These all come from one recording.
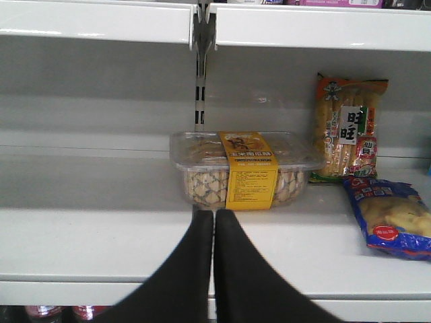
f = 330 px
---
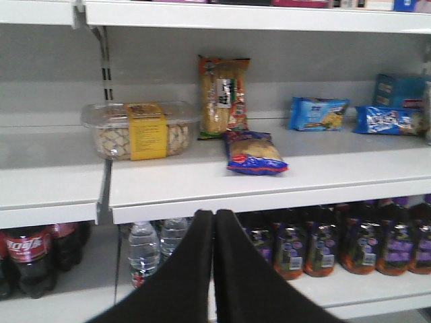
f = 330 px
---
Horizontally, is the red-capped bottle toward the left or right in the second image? right
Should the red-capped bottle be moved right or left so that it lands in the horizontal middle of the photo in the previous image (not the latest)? right
